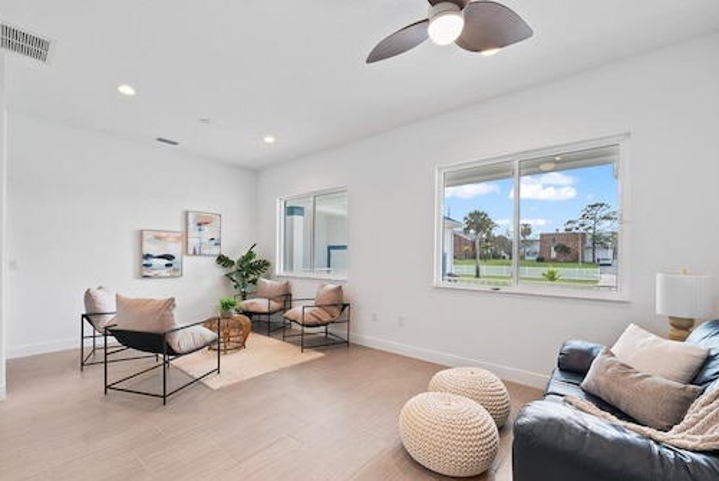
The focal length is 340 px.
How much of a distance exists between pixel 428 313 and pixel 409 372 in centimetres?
77

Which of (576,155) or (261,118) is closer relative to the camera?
(576,155)

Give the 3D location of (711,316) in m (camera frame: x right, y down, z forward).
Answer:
(2.59, 0.58, 2.68)

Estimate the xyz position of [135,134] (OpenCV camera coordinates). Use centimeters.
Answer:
(-312, -145, 455)

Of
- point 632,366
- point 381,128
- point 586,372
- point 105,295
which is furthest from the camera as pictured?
point 381,128

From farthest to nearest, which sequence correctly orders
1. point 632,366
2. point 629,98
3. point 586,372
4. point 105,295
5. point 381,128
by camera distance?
1. point 381,128
2. point 105,295
3. point 629,98
4. point 586,372
5. point 632,366

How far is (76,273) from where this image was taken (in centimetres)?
420

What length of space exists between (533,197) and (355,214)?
2.26 metres

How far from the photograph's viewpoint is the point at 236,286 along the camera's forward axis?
5.89m

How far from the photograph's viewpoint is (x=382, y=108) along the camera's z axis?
12.9 ft

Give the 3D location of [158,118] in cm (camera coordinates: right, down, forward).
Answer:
(-248, -148, 405)

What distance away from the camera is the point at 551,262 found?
3.48 metres

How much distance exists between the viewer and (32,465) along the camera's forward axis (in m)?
1.78

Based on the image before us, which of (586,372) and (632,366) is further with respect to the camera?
(586,372)

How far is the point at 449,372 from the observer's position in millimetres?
2597

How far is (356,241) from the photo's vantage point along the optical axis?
16.1ft

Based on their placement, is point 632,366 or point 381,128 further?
point 381,128

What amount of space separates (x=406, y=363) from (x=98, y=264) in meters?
4.33

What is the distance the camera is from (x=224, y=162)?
5954 mm

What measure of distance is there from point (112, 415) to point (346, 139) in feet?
13.7

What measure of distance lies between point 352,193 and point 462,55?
7.94 ft

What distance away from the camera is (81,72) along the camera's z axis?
9.95ft

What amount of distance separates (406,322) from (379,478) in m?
2.49
